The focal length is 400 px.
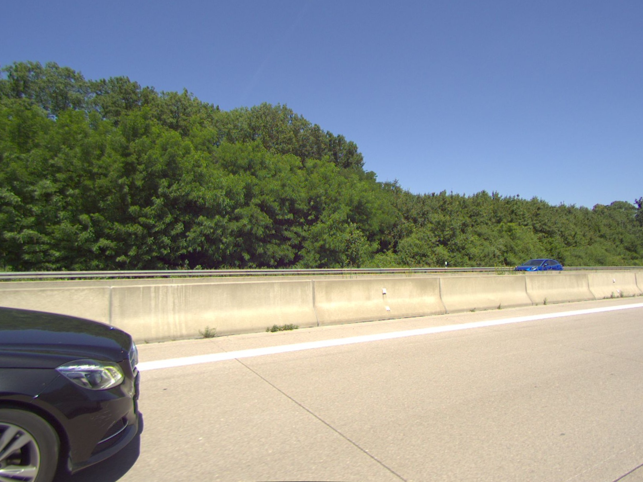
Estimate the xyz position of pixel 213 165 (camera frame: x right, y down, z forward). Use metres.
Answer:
(-9.57, -6.40, 34.68)

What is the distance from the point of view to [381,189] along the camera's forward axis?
2472 inches

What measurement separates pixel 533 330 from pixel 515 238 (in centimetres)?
4927

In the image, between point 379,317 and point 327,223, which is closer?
point 379,317

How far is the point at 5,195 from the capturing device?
22.8 m

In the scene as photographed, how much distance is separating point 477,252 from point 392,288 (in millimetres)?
40805

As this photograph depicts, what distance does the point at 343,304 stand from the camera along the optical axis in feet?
26.0

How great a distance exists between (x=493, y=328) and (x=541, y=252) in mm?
54577

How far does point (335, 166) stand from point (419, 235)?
13407 mm

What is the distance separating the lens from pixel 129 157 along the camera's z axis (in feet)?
79.5

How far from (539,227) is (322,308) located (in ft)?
212

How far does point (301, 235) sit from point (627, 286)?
29493 millimetres

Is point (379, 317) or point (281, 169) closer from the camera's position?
point (379, 317)

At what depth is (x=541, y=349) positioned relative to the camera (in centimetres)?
602

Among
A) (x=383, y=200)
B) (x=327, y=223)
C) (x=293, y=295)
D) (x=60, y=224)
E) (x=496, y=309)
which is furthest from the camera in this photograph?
(x=383, y=200)

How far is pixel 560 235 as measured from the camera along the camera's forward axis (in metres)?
66.1

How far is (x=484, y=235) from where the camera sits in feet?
167

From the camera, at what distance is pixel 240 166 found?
36.0 m

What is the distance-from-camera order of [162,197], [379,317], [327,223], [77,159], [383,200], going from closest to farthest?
[379,317] → [77,159] → [162,197] → [327,223] → [383,200]

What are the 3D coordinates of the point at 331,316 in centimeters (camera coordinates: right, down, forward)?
(19, 140, 765)

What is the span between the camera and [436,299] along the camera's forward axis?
30.7ft

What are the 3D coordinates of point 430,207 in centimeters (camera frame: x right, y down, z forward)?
(1476, -431, 5435)

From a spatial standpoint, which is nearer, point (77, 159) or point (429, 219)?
point (77, 159)
